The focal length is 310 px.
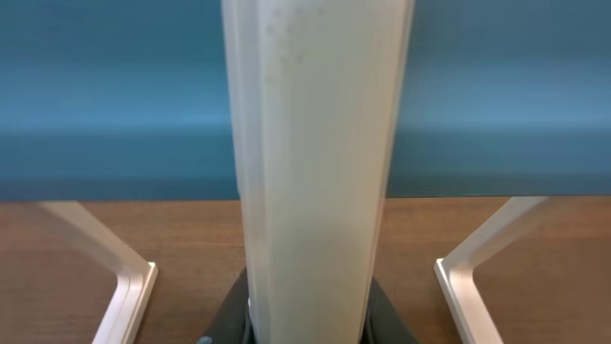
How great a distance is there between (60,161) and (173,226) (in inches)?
11.20

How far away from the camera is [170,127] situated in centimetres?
7.1

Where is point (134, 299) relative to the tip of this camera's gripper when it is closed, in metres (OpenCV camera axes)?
(-0.142, 0.070, 0.162)

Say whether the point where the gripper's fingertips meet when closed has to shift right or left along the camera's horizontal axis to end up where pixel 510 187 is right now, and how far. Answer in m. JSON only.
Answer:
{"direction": "right", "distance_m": 0.052}

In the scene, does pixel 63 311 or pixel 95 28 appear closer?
pixel 95 28

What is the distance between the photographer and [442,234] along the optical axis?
0.330 meters

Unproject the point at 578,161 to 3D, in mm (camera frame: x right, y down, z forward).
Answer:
(67, -3, 75)

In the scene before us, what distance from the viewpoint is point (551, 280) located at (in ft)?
0.947

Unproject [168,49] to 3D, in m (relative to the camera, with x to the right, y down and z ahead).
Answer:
(-0.028, -0.026, 0.065)

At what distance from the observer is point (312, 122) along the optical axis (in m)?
0.048

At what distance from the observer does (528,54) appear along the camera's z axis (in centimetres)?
6.7

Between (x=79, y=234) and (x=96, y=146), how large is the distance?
6.46 inches

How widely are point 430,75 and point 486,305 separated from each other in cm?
27.9

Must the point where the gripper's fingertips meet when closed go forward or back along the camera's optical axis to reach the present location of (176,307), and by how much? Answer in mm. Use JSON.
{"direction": "forward", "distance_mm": 173}

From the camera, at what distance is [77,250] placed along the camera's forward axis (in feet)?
1.031

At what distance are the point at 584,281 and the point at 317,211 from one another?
1.186 feet

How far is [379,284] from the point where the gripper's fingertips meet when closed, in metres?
0.213

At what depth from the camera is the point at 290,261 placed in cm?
5.9

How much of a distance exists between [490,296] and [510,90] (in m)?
0.273

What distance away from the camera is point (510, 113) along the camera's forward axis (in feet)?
0.232

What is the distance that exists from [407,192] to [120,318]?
0.265 metres

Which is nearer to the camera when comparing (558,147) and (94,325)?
(558,147)

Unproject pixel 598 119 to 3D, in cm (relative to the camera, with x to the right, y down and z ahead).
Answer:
(6.8, -1.3, 7.2)

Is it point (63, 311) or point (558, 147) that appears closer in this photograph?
point (558, 147)

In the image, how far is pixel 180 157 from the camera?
73mm
